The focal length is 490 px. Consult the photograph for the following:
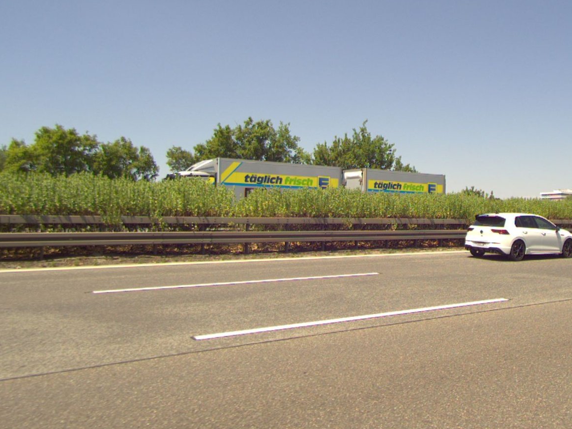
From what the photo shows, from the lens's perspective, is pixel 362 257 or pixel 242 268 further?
pixel 362 257

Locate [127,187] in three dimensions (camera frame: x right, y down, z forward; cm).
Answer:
(-417, -69, 1356)

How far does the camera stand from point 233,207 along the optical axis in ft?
49.4

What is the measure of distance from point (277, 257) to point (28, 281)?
237 inches

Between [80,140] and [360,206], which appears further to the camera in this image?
[80,140]

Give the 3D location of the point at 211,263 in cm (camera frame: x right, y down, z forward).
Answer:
(-178, 114, 1213)

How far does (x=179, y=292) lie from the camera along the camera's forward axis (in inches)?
321

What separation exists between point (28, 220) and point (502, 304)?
11.9m

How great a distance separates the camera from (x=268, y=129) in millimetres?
38447

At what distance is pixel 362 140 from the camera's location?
4330 cm

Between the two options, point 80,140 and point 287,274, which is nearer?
point 287,274

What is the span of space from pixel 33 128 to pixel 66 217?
24.6m

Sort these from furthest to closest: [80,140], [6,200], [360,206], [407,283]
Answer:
[80,140] > [360,206] > [6,200] > [407,283]

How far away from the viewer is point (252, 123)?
38805 mm

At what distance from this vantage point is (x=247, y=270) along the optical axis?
11.1 m

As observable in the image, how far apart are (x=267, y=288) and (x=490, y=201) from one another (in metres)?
14.2

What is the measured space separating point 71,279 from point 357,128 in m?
37.9

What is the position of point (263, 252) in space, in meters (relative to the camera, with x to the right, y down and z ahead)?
(-0.64, 1.08, 14.68)

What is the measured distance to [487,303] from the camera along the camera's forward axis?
7336 millimetres

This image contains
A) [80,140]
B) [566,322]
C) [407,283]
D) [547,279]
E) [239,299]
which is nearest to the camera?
[566,322]

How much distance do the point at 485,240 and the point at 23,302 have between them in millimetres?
11423

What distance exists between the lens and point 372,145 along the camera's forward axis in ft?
148

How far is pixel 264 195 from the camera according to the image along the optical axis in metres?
15.7
